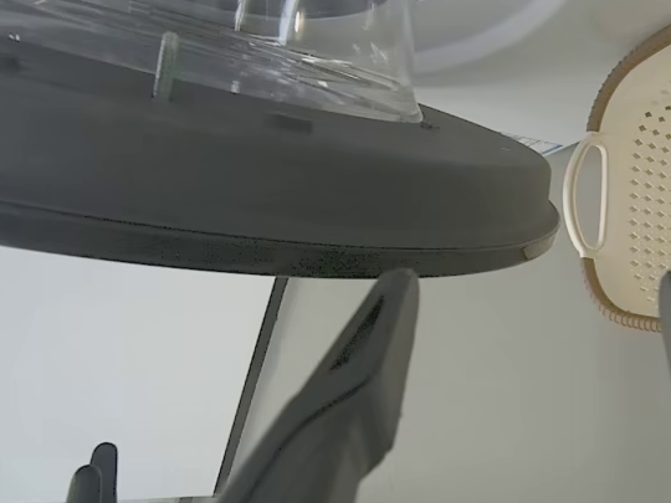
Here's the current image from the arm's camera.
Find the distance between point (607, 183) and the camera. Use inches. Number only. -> 19.9
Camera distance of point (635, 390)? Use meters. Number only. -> 0.602
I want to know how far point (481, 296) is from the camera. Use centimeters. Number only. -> 97.1
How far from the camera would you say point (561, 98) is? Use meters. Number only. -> 0.590
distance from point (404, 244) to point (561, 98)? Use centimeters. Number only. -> 45.0
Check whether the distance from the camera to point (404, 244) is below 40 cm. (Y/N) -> Y
